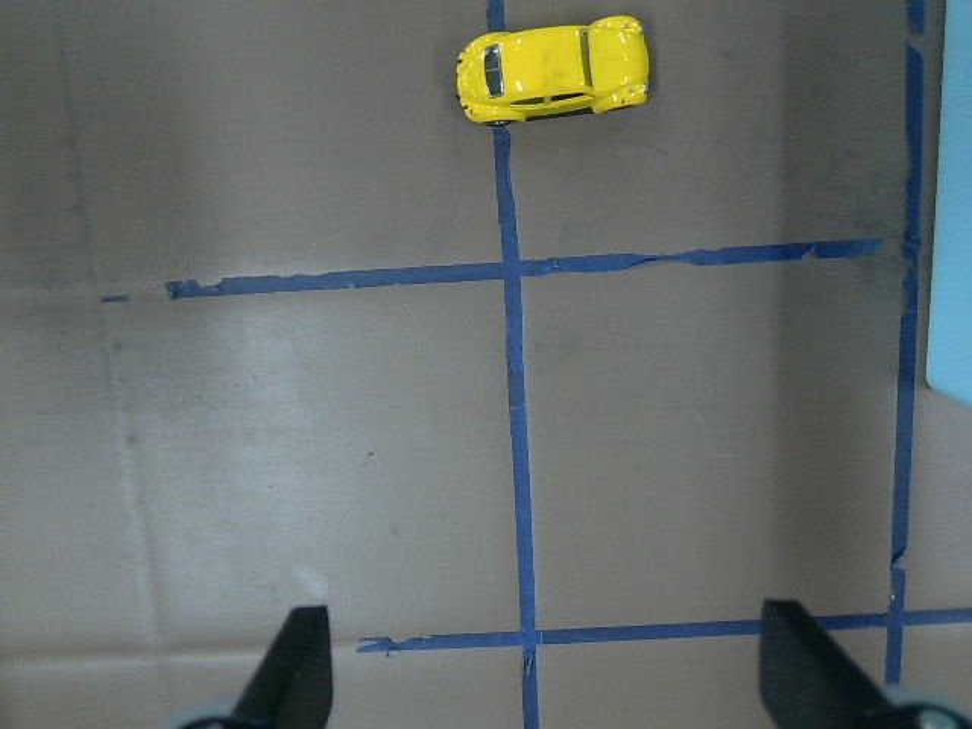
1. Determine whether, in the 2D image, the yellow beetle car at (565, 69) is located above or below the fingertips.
above
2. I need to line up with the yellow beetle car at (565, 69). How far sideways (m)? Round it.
right 0.03
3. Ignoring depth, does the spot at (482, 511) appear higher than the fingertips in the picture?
yes
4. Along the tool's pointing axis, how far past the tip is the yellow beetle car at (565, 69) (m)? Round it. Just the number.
0.23
